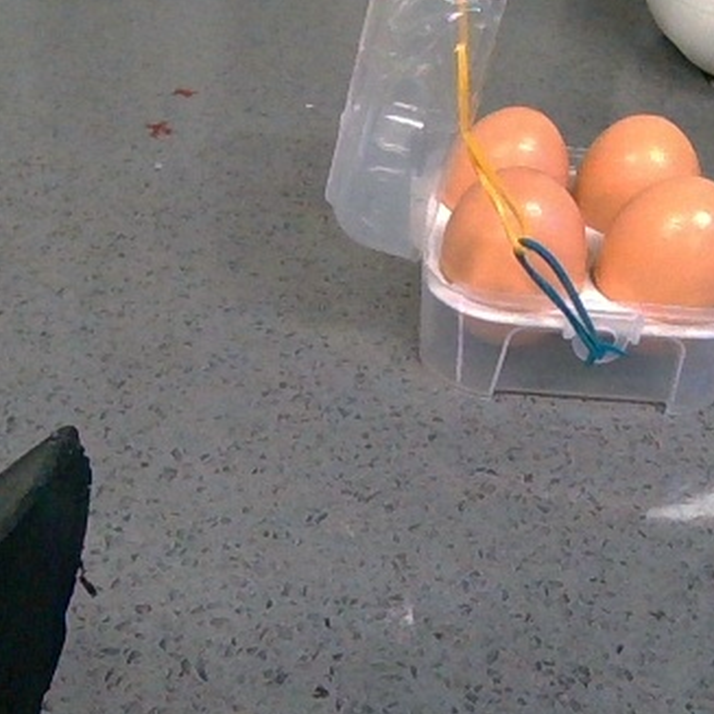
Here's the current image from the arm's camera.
How far is it, along the gripper's heading, from the fingertips to the box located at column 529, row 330?
=> About 120mm along the axis.
how much do we shift the wrist sideways to center the fingers on the box
=> Roughly 36mm to the right.
